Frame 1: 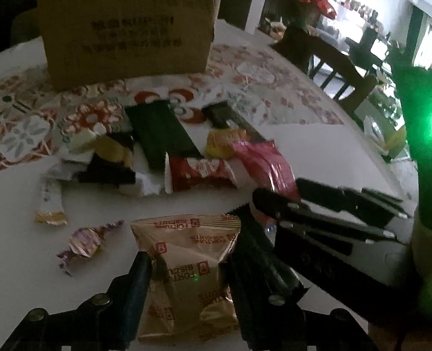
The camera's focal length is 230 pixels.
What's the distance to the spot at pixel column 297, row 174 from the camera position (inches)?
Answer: about 9.0 inches
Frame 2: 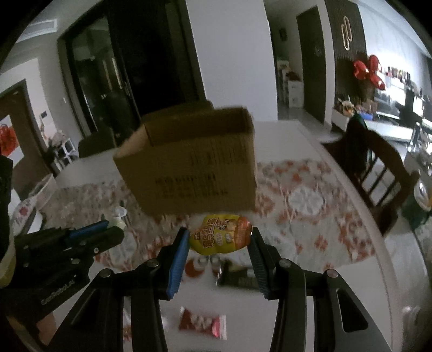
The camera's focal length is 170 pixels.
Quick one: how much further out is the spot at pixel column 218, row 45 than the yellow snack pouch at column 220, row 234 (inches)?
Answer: about 32.3 inches
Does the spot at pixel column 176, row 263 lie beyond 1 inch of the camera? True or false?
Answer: true
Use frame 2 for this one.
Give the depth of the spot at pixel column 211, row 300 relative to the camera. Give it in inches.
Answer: about 7.4 inches
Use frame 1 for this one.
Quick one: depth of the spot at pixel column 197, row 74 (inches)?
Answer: about 12.6 inches
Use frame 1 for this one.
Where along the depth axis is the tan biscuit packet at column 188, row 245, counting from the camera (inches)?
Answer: about 4.4 inches
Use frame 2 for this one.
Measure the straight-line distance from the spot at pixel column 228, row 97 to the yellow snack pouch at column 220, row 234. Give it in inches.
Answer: about 53.3 inches
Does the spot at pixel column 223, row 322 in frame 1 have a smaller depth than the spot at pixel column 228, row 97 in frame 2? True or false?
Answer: true
